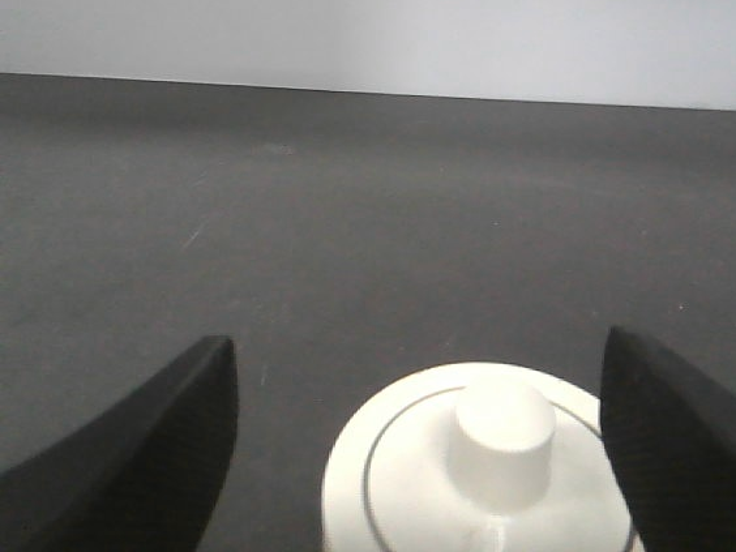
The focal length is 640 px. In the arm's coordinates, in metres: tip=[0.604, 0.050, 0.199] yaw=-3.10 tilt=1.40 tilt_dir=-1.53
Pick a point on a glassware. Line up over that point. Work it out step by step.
Glassware: at (483, 475)
Going straight down, the gripper lands at: (409, 519)
Error right in the image ~ 0.016 m
Error up in the image ~ 0.003 m
Image right, in the arm's axes = (cos(yaw), sin(yaw)) = (cos(-3.10), sin(-3.10)) = (-0.999, -0.042)
Image up, in the arm's axes = (-sin(yaw), cos(yaw)) = (0.042, -0.999)
Move = error right * image right + error up * image up = 0.016 * (-0.999, -0.042) + 0.003 * (0.042, -0.999) = (-0.016, -0.004) m
Goal = tip + move = (0.604, 0.050) + (-0.016, -0.004) = (0.588, 0.046) m
Length of the move = sqrt((-0.016)**2 + (-0.004)**2) = 0.016 m
Lined up before the move (within 0.02 m)? 0.016 < 0.02, so yes
